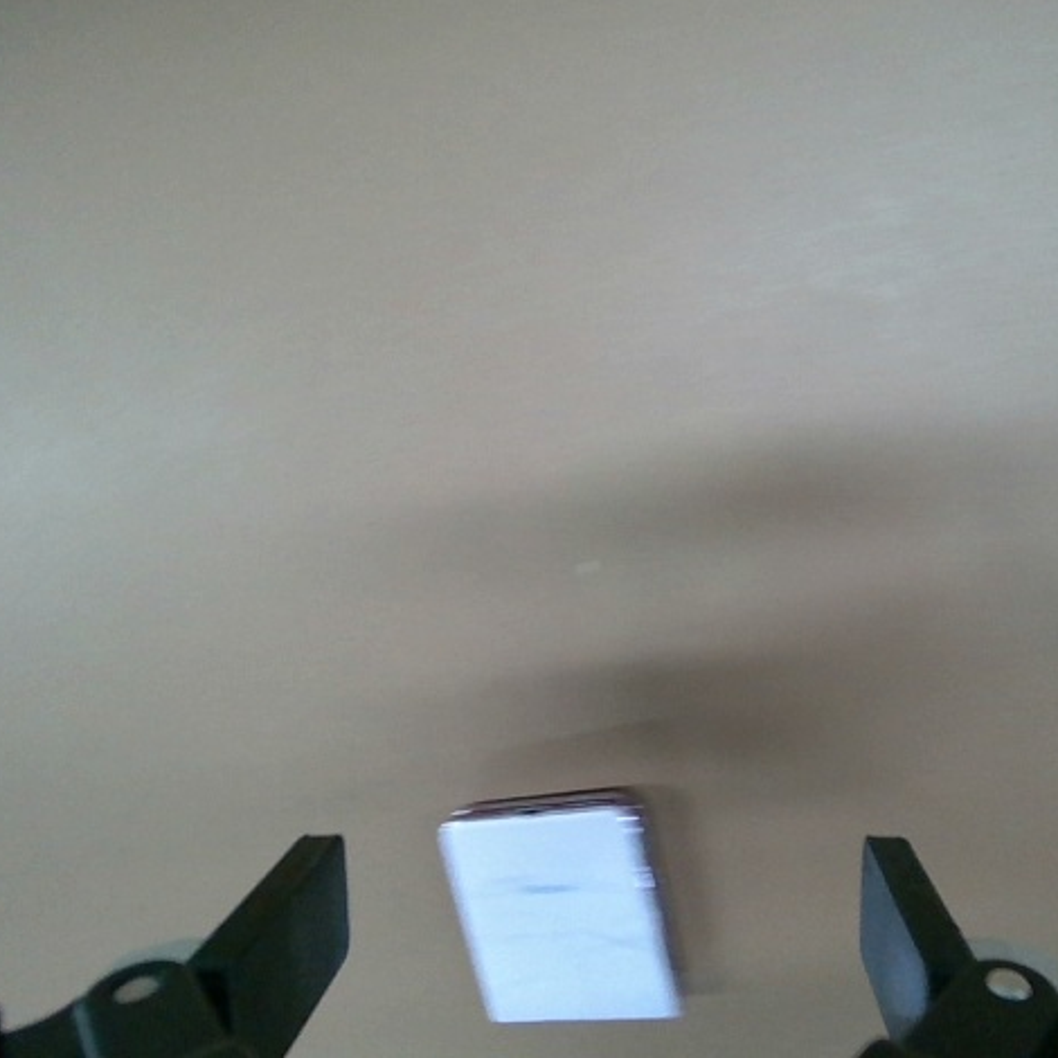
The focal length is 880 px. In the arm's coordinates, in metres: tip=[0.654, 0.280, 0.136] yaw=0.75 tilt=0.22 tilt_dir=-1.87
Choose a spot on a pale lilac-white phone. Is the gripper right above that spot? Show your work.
Pale lilac-white phone: at (561, 910)
Spot straight below the gripper: (709, 626)
Offset right in the picture ≈ -0.052 m
Offset up in the picture ≈ -0.103 m
Picture right, in the arm's axes = (cos(yaw), sin(yaw)) = (cos(0.75), sin(0.75)) = (0.732, 0.682)
Picture up, in the arm's axes = (-sin(yaw), cos(yaw)) = (-0.682, 0.732)
Move = offset right * picture right + offset up * picture up = -0.052 * (0.732, 0.682) + (-0.103) * (-0.682, 0.732) = (0.032, -0.111) m
New position = tip + move = (0.654, 0.280) + (0.032, -0.111) = (0.686, 0.169) m
Length of the move = sqrt(0.032^2 + (-0.111)^2) = 0.116 m
Lined up (within 0.02 m)? 0.116 >= 0.02, so no
